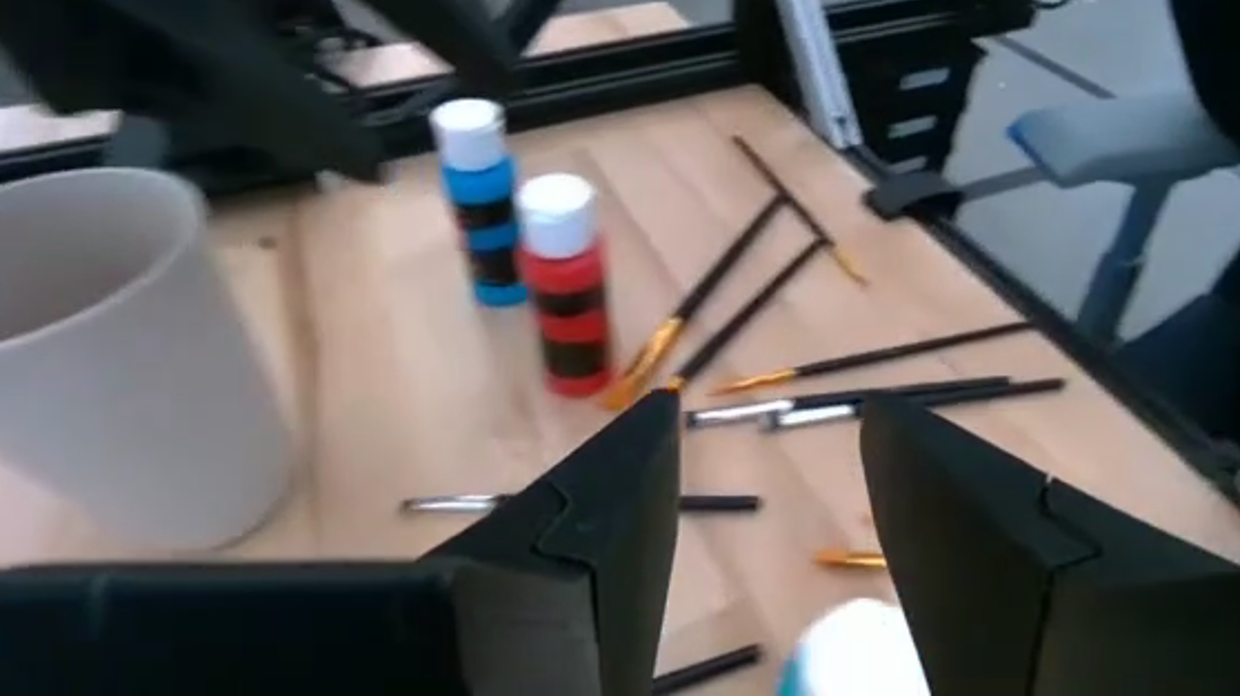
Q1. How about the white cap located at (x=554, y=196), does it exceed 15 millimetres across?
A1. yes

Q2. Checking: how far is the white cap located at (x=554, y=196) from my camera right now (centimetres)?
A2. It's 26.7 centimetres away.

